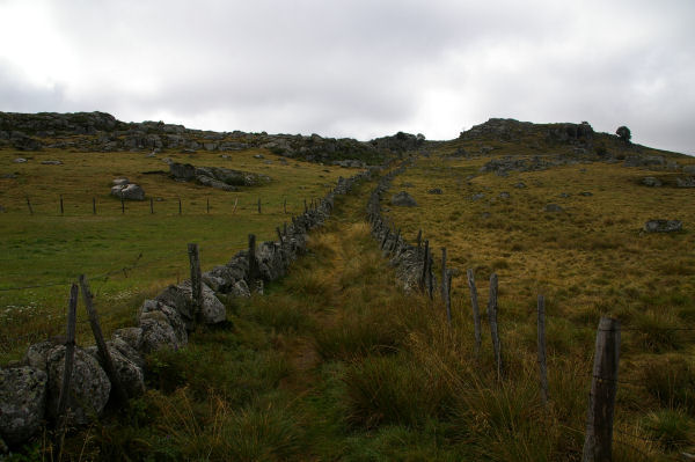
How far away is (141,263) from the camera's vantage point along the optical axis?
15352 mm

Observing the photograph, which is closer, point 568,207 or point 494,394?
point 494,394

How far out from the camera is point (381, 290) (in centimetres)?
1172

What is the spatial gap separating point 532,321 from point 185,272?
11.2 meters

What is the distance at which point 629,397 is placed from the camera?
18.7 feet

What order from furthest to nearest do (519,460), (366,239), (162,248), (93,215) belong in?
1. (93,215)
2. (366,239)
3. (162,248)
4. (519,460)

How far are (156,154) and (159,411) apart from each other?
7685 cm

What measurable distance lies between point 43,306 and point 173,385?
5.74 meters

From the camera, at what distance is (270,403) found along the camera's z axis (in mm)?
5312

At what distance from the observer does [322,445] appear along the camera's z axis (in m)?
5.09

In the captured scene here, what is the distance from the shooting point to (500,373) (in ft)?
17.8

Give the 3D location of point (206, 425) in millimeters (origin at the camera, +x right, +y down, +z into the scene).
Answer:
(-1822, 2519, 4844)

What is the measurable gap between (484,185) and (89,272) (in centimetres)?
4649

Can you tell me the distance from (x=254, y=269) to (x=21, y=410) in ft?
26.6

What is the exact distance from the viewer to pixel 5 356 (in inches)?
199

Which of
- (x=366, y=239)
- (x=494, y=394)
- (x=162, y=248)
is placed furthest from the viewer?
(x=366, y=239)

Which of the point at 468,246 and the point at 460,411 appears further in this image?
the point at 468,246

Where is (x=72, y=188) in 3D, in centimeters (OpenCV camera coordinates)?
(-2878, -448, 3916)

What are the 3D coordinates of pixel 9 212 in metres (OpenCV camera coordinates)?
(-25.54, -1.40, 28.31)

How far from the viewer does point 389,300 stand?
959 centimetres

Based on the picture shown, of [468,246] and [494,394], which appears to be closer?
[494,394]

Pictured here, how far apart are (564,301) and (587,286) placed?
2.12 m

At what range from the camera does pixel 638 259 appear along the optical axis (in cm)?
1644
